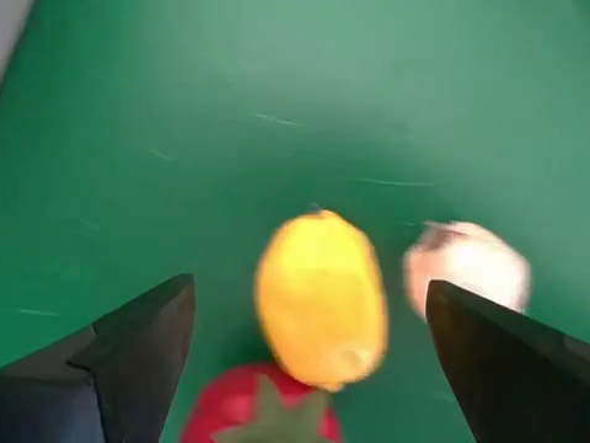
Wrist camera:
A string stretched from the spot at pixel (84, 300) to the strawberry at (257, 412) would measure 11.2cm.
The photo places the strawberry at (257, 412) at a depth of 14.4cm.
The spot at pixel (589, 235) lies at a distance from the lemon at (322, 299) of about 11.3cm.
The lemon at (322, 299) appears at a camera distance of 13.8cm.
